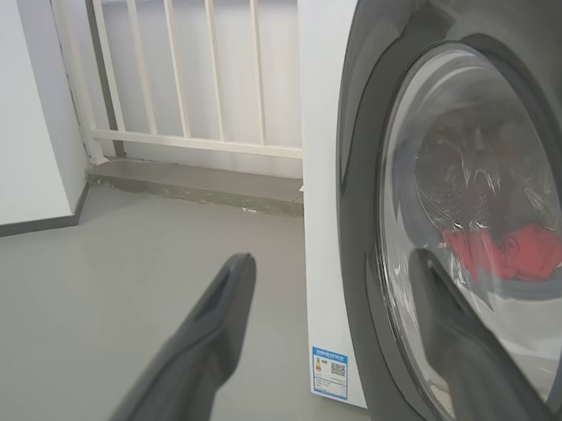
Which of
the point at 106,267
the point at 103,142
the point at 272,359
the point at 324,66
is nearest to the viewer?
the point at 324,66

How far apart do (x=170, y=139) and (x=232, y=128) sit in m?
0.301

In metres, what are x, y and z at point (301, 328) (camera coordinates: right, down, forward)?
(0.051, 0.282, 0.917)

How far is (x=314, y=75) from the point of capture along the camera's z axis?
1.625 ft

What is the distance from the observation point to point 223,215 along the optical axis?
155.6cm

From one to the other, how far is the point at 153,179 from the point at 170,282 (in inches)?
29.60

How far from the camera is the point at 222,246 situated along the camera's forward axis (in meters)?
1.323

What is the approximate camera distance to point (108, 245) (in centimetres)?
139.7

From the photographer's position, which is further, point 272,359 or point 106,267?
point 106,267

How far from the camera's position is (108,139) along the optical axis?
1.927 meters

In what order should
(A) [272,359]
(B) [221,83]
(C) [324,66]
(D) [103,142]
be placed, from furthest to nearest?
(D) [103,142] → (B) [221,83] → (A) [272,359] → (C) [324,66]

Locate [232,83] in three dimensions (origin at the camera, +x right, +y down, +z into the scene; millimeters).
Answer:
(-180, -490, 1549)

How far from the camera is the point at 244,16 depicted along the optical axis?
1425 mm

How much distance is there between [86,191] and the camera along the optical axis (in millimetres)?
1874

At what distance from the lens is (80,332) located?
98.5 centimetres

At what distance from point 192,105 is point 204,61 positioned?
7.39 inches

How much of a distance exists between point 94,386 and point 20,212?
0.998m

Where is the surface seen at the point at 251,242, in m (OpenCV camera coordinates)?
(-0.095, 0.109, 1.328)

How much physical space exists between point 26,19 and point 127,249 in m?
0.824

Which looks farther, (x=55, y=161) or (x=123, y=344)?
(x=55, y=161)

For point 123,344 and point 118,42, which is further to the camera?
point 118,42

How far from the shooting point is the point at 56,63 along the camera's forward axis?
1644 millimetres

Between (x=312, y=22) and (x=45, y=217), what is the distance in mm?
1455
